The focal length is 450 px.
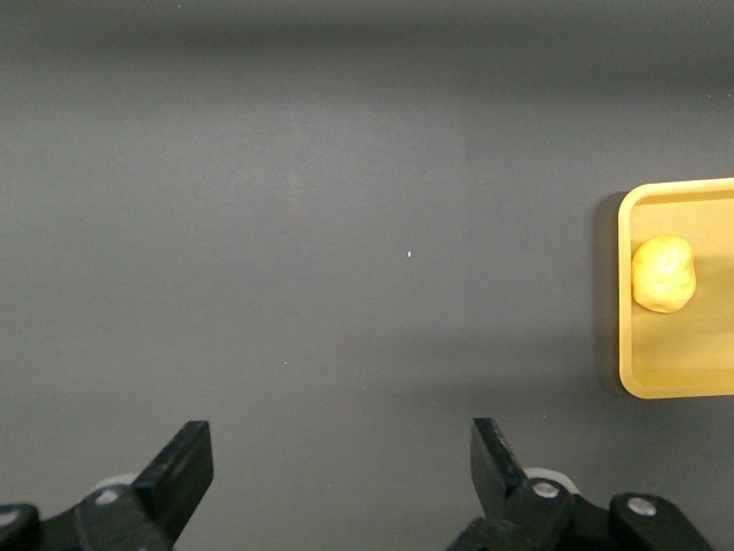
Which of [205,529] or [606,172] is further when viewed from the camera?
[205,529]

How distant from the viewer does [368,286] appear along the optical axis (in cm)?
57.1

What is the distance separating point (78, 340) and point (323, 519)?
412 mm

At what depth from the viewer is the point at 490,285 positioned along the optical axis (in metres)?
0.565

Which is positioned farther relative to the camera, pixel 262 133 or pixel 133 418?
pixel 133 418

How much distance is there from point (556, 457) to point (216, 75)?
2.162ft

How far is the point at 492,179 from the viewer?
0.551 metres

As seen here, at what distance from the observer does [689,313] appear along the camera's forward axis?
1.819 feet

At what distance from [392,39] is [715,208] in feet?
1.460

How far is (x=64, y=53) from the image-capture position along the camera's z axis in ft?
1.824

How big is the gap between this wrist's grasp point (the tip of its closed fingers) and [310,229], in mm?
427

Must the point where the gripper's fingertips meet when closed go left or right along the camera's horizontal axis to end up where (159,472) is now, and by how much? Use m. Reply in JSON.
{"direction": "left", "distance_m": 0.045}

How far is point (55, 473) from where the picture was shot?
2.021 feet

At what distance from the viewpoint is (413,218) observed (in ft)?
1.837

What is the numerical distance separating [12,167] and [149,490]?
0.648 meters

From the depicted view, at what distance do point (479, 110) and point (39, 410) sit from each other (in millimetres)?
709

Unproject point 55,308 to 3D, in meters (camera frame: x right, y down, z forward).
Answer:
(-0.422, 0.037, 0.591)

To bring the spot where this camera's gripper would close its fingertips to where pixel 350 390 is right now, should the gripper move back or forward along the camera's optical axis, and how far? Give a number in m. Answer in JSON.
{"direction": "forward", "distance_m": 0.422}

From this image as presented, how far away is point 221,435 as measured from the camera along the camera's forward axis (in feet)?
1.968

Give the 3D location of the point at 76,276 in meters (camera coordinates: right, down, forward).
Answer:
(-0.390, -0.006, 0.585)

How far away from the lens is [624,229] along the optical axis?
524 millimetres

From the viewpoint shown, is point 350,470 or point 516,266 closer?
point 516,266

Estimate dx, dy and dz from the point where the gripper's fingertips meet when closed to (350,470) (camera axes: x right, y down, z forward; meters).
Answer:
(-0.017, 0.193, 0.433)

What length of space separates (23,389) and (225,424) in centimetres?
28.4

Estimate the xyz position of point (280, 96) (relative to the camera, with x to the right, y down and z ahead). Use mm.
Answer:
(-112, -228, 551)
